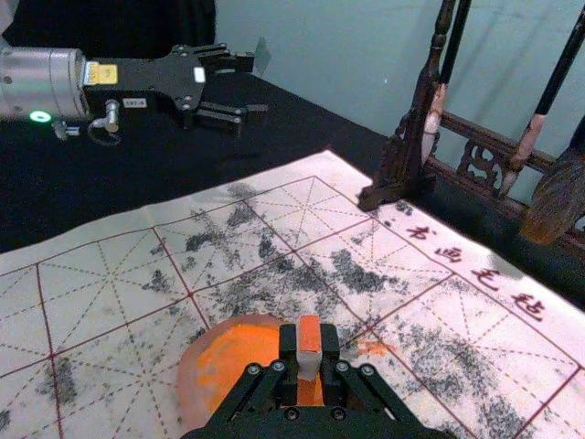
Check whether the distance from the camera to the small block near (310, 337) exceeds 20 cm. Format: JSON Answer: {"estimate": false}
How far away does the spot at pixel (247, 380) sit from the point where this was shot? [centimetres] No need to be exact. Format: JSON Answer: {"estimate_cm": 13}
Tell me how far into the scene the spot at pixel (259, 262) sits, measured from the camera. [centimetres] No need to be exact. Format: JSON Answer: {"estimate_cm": 32}
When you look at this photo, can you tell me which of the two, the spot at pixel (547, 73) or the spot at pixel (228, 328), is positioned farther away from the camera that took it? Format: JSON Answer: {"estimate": "spot at pixel (547, 73)"}
